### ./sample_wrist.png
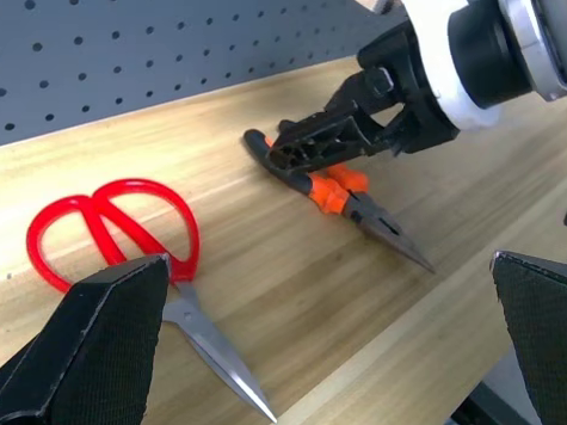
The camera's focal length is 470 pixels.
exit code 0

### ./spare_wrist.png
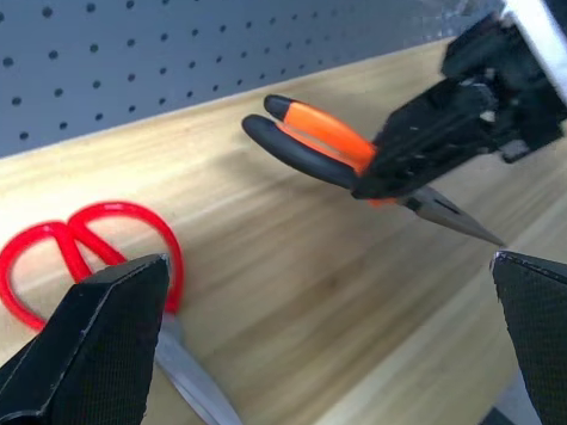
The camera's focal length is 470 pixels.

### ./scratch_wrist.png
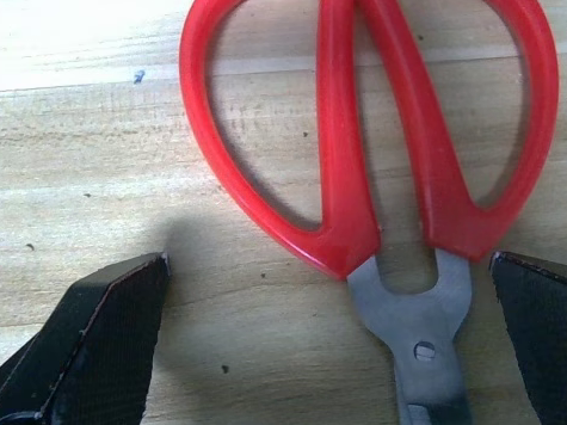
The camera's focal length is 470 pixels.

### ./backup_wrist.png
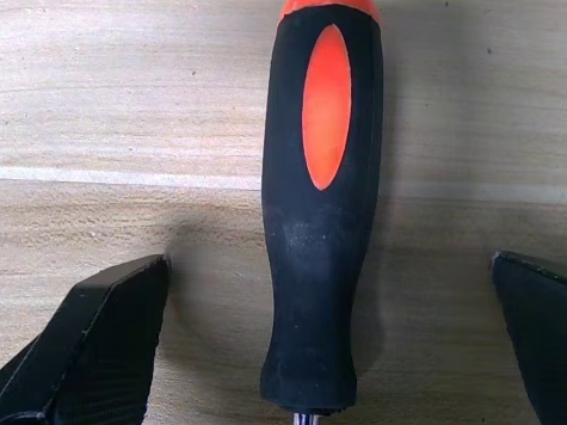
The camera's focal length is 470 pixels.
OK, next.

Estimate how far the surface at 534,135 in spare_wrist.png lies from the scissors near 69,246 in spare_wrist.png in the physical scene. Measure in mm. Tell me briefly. About 230 mm apart.
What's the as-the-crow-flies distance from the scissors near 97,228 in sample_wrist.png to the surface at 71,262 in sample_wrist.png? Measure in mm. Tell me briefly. It comes to 23 mm.
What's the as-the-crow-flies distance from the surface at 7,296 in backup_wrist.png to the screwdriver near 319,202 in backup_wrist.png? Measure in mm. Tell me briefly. Estimated: 73 mm.
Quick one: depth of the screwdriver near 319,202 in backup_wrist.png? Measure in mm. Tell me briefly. Close to 88 mm.
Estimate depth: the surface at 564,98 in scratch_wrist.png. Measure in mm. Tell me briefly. 118 mm from the camera.
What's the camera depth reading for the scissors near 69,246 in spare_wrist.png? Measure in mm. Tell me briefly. Close to 244 mm.
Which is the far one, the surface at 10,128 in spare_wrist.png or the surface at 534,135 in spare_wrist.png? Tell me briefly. The surface at 10,128 in spare_wrist.png sits farther back.
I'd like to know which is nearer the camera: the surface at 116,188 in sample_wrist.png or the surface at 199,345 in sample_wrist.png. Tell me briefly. I'd say the surface at 199,345 in sample_wrist.png.
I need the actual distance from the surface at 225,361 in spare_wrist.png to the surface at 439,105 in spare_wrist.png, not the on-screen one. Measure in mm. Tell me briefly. Roughly 156 mm in a straight line.
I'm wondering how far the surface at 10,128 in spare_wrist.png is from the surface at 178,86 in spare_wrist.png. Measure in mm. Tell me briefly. ~119 mm
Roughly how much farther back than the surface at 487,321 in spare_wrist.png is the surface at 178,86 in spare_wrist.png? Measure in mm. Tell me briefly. About 65 mm.
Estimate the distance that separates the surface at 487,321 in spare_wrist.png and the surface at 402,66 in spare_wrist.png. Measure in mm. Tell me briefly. Close to 319 mm.
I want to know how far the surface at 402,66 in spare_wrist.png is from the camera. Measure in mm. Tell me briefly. About 510 mm.
